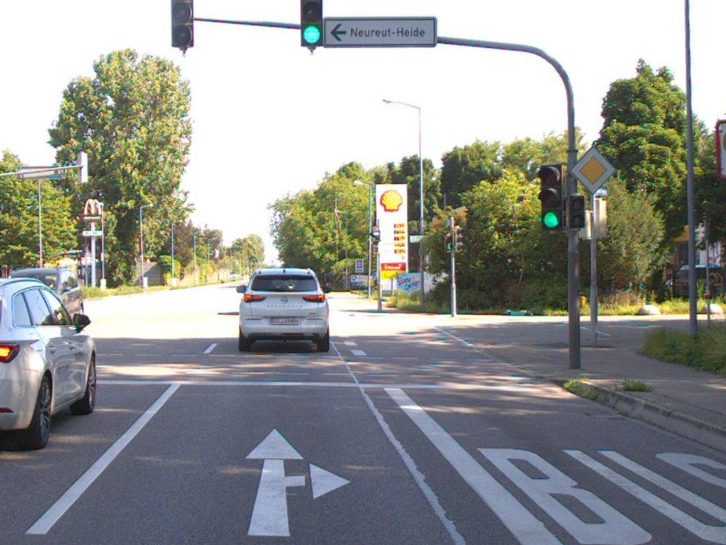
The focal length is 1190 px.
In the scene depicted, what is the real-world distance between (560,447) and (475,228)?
3771 cm

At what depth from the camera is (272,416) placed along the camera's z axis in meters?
12.8

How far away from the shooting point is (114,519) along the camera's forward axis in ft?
24.1

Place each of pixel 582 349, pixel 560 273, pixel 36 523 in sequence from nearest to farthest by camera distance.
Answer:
pixel 36 523 → pixel 582 349 → pixel 560 273

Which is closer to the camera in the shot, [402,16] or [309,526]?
[309,526]

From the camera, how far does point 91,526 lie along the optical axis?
23.6 ft

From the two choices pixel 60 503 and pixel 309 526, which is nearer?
pixel 309 526

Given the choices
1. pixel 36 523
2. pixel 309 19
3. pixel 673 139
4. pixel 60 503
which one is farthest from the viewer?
pixel 673 139

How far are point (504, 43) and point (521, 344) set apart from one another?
7.84m

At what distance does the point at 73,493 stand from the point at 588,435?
5706mm

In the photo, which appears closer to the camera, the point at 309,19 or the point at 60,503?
the point at 60,503

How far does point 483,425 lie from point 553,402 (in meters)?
2.86

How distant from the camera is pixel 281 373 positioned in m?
18.4

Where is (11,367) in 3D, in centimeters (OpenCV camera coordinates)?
(-285, 73, 955)

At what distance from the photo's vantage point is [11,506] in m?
7.73

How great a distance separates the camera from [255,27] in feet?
67.2

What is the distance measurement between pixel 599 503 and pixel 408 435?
3474 millimetres

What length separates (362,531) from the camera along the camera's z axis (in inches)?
284

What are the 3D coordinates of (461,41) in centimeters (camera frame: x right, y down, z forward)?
(172, -387, 2102)

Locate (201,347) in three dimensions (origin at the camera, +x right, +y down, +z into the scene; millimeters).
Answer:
(-3314, 1465, 24435)

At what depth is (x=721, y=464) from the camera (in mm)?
10373

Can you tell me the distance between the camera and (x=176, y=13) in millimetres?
20408

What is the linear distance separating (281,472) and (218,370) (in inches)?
382
